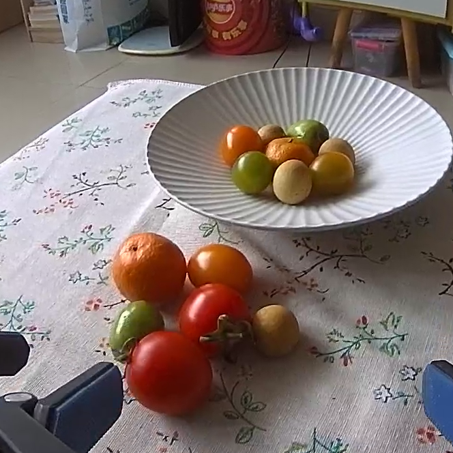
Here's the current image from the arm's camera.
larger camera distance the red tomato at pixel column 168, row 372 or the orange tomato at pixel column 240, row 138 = orange tomato
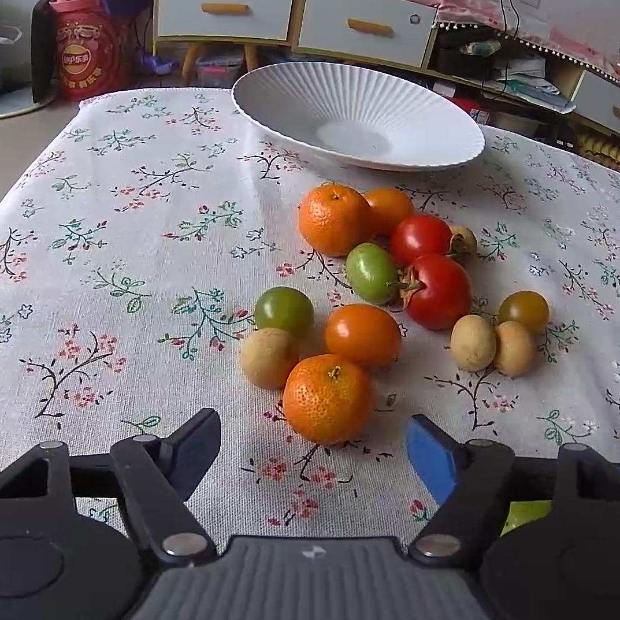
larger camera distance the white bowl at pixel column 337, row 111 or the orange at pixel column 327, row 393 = white bowl
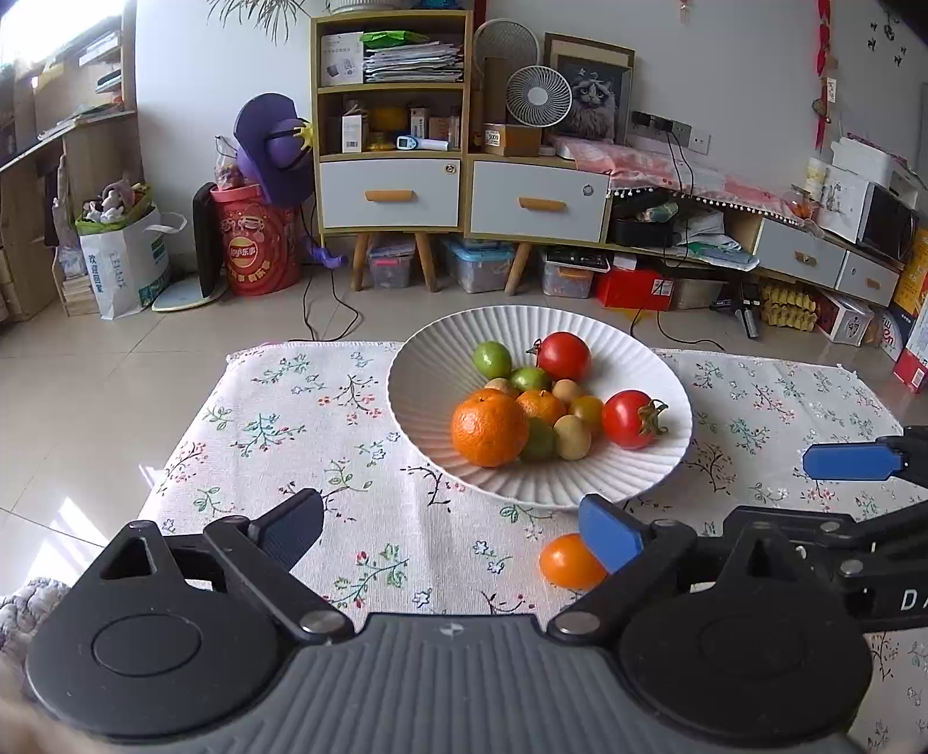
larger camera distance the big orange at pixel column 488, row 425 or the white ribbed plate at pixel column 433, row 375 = white ribbed plate
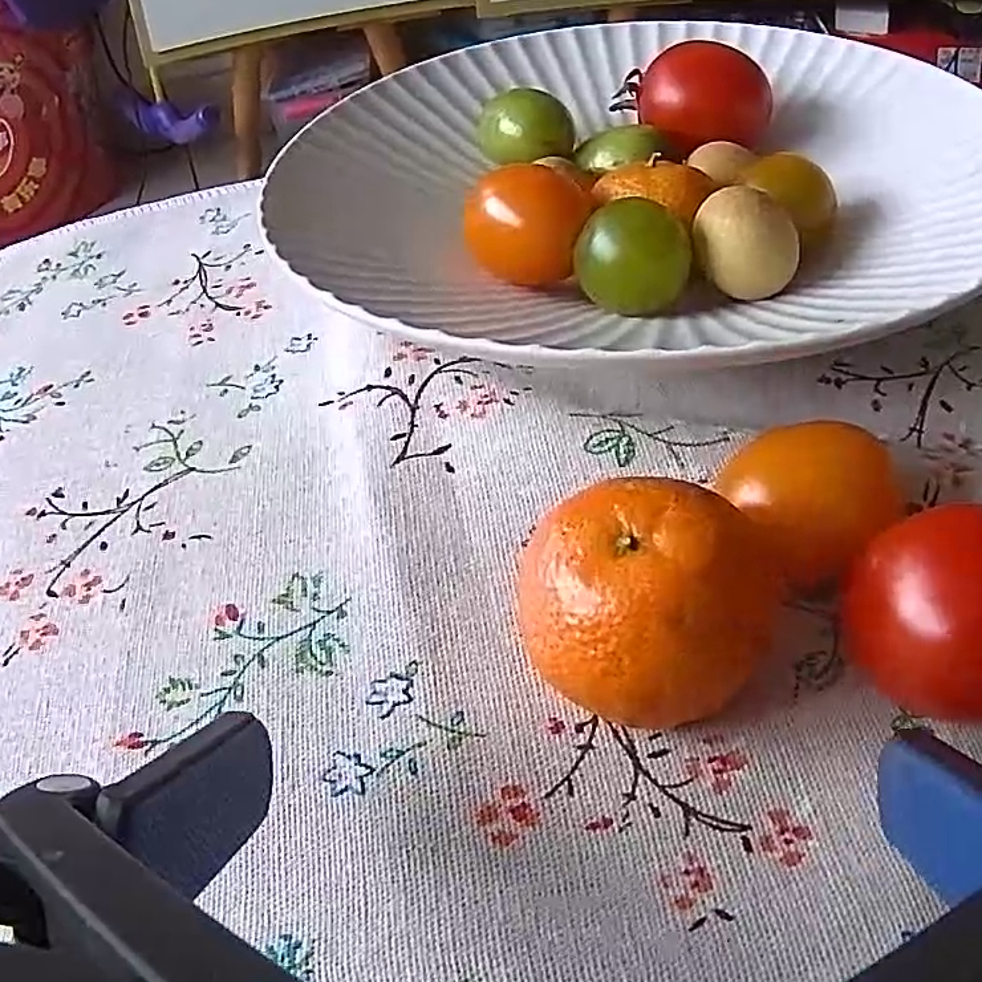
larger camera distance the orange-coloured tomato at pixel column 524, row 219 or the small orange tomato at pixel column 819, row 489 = orange-coloured tomato
